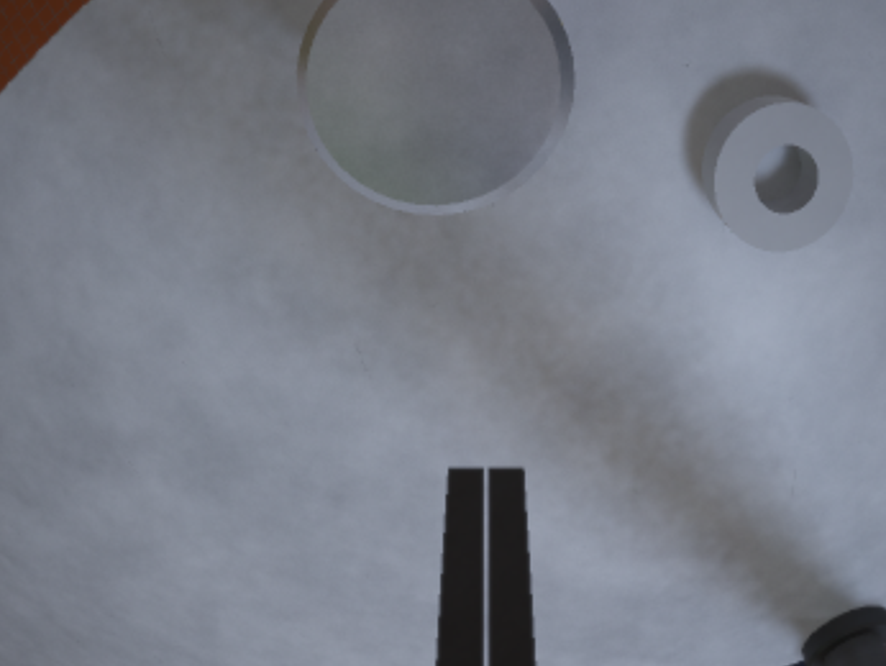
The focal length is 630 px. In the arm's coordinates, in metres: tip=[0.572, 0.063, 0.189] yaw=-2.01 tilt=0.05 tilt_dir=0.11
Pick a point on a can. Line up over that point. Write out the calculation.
Can: at (436, 80)
Going straight down, the gripper lands at: (496, 213)
Error right in the picture ≈ -0.015 m
Error up in the picture ≈ 0.071 m
Picture right, in the arm's axes = (cos(yaw), sin(yaw)) = (cos(-2.01), sin(-2.01)) = (-0.425, -0.905)
Picture up, in the arm's axes = (-sin(yaw), cos(yaw)) = (0.905, -0.425)
Move = error right × picture right + error up × picture up = -0.015 × (-0.425, -0.905) + 0.071 × (0.905, -0.425) = (0.071, -0.017) m
Target = tip + move = (0.572, 0.063) + (0.071, -0.017) = (0.643, 0.046) m
Length of the move = √(0.071² + (-0.017)²) = 0.073 m
Lined up to begin with (within 0.02 m)? 0.073 ≥ 0.02, so no
